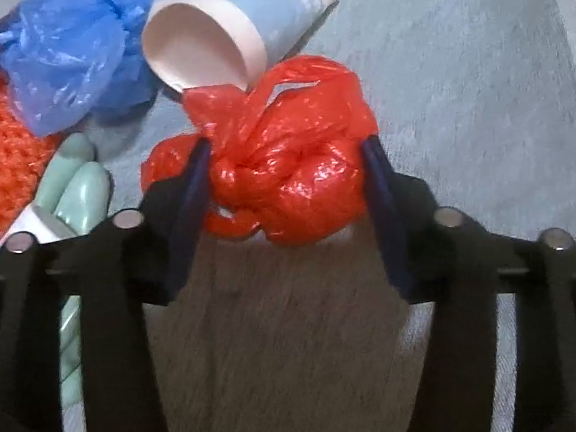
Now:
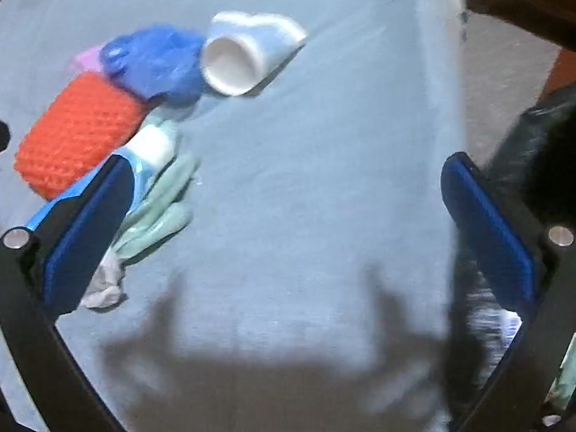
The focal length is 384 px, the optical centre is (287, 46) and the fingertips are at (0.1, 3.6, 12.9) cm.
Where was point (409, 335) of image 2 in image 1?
out of view
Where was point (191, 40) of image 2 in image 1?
out of view
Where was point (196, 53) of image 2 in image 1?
[134, 32]
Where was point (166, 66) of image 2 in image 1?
[76, 65]
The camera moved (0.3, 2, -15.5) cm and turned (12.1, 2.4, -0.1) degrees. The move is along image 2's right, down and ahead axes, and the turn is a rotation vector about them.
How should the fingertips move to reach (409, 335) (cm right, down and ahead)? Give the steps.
Same point in image 1: out of view, so can't triangulate
Depth by eye ≈ 13.9 cm
Right of the camera ≈ 5.9 cm
Down from the camera ≈ 13.9 cm
From the fingertips = (right, down, depth) - fingertips = (5.9, 13.9, 13.9) - (0.1, 3.6, 12.9) = (5.8, 10.3, 1.0) cm
Is that point where the fingertips would close? no
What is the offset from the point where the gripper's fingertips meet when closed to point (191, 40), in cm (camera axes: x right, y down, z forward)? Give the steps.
Same point in image 1: out of view, so can't triangulate
Depth by eye ≈ 32.3 cm
Right of the camera ≈ -8.3 cm
Down from the camera ≈ -0.6 cm
From the fingertips = (right, down, depth) - fingertips = (-8.3, -0.6, 32.3) - (0.1, 3.6, 12.9) = (-8.4, -4.2, 19.4) cm
Is that point where the fingertips would close? no
